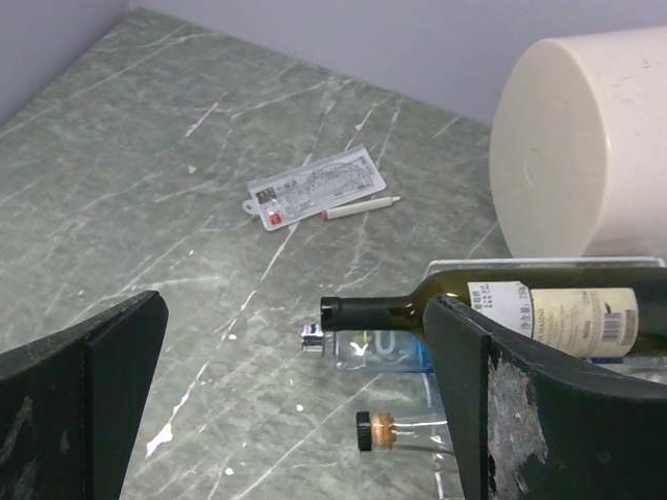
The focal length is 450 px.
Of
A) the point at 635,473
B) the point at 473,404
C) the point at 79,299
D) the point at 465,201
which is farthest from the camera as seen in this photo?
the point at 465,201

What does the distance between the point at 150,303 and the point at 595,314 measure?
0.332m

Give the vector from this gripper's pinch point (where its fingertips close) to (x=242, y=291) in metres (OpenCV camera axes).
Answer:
(-0.099, 0.032, 0.402)

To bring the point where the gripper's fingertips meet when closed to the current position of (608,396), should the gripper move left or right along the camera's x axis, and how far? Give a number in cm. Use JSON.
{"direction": "right", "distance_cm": 5.2}

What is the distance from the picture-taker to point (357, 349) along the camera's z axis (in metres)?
0.500

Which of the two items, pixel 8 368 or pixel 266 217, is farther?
pixel 266 217

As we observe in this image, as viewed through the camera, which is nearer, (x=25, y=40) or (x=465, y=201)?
(x=465, y=201)

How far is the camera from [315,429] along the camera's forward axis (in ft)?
1.562

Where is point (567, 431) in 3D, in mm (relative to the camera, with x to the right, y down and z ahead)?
(36, 28, 71)

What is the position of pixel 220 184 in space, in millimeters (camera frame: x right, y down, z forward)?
(-159, -91, 626)

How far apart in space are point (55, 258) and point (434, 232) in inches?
19.45

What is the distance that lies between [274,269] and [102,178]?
29.5cm

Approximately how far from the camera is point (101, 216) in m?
0.602

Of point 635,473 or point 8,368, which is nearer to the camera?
point 635,473

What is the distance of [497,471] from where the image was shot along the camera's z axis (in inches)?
3.80

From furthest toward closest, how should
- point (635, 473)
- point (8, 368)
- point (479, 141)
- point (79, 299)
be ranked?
1. point (479, 141)
2. point (79, 299)
3. point (8, 368)
4. point (635, 473)

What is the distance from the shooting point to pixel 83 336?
0.100 meters

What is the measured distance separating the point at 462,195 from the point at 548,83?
21.0cm

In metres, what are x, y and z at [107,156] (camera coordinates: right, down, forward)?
(-0.335, -0.138, 0.651)

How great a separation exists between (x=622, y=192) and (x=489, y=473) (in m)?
0.337

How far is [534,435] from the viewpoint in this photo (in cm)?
8.1

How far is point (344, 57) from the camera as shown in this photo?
0.707m

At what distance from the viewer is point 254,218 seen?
600 millimetres

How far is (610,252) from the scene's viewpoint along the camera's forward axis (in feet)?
1.314

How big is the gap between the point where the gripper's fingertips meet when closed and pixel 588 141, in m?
0.332

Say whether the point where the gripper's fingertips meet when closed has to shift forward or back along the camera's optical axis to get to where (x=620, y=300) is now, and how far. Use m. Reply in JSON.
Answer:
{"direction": "forward", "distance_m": 0.202}

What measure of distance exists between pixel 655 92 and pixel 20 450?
447 mm
